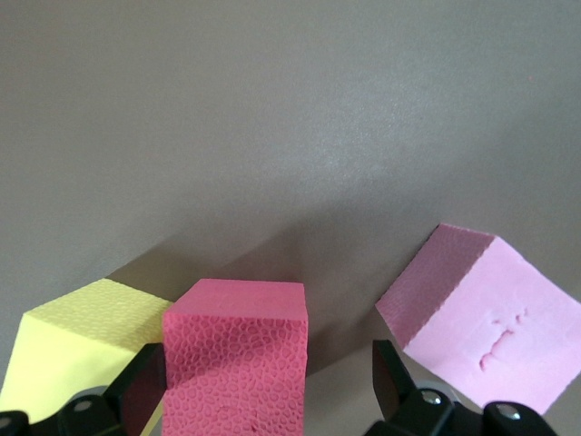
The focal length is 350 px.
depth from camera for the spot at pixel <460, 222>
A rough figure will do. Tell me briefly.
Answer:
Looking through the camera, the spot at pixel <460, 222> is about 20 cm away.
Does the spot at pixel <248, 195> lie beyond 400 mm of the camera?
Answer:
nope
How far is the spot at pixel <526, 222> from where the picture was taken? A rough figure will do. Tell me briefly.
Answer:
The spot at pixel <526, 222> appears at a camera distance of 19 cm.
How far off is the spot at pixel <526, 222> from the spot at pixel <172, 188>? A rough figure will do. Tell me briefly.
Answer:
distance from the spot at pixel <172, 188> to the spot at pixel <526, 222> is roughly 20 cm
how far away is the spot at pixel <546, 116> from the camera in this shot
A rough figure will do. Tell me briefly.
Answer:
From where the picture was taken, the spot at pixel <546, 116> is about 19 cm away.
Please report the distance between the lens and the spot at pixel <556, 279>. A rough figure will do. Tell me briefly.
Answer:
The spot at pixel <556, 279> is at a depth of 20 cm.
